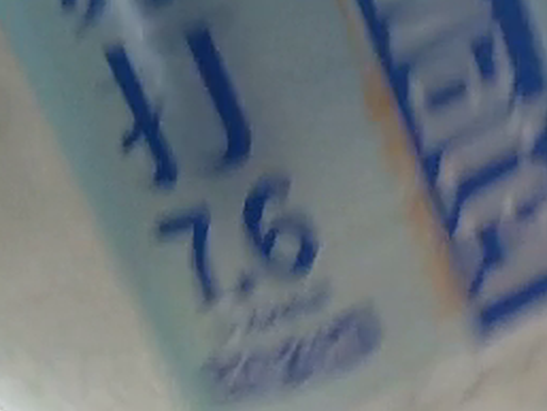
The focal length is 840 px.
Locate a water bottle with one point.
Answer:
(262,3)

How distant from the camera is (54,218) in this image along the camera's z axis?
0.433ft

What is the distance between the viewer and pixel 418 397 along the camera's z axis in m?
0.154

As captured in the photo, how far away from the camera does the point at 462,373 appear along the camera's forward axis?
0.154 m

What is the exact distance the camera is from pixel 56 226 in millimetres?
132

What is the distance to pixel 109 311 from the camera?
0.138 meters

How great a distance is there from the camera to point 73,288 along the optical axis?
136mm
